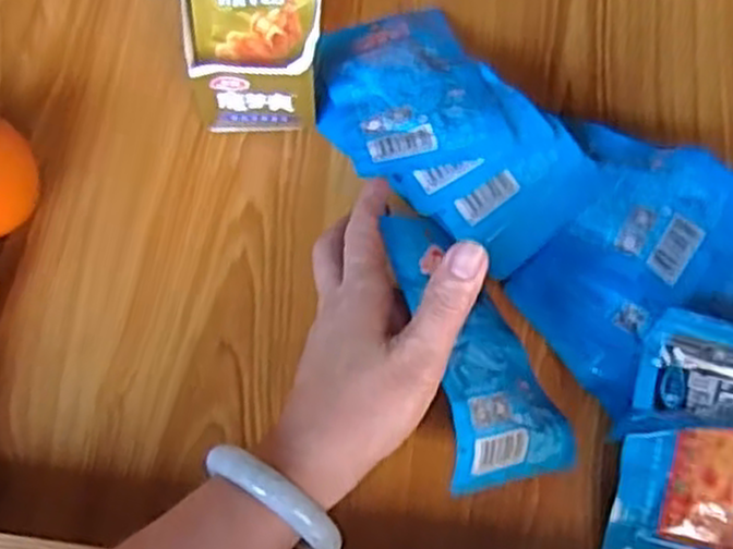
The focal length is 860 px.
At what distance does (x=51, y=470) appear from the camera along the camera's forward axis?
0.46 meters

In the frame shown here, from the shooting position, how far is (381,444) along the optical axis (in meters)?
0.39

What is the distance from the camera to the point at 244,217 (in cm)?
52.0

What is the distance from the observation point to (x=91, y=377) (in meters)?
0.49

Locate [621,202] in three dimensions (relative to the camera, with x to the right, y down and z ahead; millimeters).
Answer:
(136, -39, 478)

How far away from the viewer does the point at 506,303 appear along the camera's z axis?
50.3 centimetres

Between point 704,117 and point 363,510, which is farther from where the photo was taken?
point 704,117

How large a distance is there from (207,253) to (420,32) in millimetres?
194

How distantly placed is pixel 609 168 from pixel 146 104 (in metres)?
0.29

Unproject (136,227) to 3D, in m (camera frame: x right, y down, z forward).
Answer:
(-0.141, -0.029, 0.516)

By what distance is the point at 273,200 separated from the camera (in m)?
0.52

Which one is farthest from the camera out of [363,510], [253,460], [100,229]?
[100,229]

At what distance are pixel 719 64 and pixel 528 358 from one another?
0.23m

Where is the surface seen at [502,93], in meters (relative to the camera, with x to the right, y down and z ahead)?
(0.076, -0.104, 0.501)

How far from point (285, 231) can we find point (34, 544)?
0.22 metres

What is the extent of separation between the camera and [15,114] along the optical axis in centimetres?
54.0

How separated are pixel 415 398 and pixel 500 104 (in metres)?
0.19

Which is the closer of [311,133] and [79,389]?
[79,389]

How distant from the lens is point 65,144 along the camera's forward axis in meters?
0.54

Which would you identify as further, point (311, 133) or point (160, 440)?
point (311, 133)

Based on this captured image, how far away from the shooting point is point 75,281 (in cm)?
50.4

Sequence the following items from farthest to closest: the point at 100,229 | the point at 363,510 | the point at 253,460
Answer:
1. the point at 100,229
2. the point at 363,510
3. the point at 253,460

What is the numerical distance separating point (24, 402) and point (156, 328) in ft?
0.28
